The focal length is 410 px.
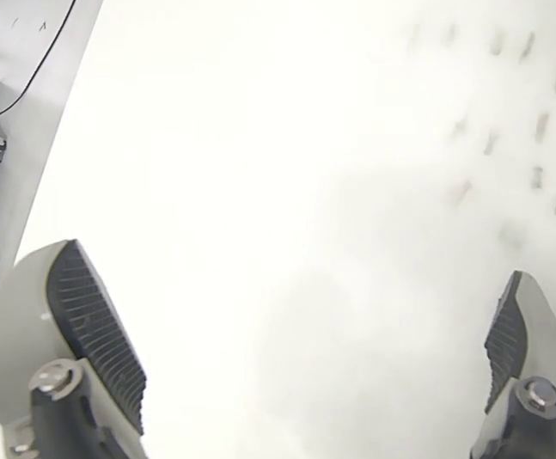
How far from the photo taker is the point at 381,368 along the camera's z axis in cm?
14.6

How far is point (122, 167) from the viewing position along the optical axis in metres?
0.282

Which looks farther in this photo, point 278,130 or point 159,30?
point 159,30

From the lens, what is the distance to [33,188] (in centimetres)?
236.8

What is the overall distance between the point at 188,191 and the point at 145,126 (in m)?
0.069

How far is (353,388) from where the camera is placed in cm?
15.1

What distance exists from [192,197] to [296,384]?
0.117 metres

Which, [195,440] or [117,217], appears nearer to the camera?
[195,440]

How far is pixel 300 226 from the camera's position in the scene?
0.592ft

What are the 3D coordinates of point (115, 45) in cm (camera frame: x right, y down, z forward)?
(-12.0, -13.6, 31.9)

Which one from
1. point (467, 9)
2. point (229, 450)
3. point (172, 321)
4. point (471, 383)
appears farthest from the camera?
point (172, 321)

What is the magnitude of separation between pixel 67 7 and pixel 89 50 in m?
2.733

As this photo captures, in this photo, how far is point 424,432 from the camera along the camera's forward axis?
0.132 meters

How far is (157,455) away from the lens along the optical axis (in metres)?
0.213

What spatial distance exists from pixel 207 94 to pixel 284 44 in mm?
55

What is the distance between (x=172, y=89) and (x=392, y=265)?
183 mm

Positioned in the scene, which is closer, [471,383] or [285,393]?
[471,383]

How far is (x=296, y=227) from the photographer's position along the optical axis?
182mm

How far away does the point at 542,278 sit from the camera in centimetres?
11.9

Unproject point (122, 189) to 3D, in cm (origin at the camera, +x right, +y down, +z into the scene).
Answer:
(-10.1, -2.6, 27.8)

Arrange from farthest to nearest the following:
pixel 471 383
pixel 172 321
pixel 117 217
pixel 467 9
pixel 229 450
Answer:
pixel 117 217 → pixel 172 321 → pixel 229 450 → pixel 467 9 → pixel 471 383

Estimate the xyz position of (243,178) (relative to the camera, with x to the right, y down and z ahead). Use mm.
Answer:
(-17, -25, 208)

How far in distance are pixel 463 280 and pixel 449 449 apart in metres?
0.057
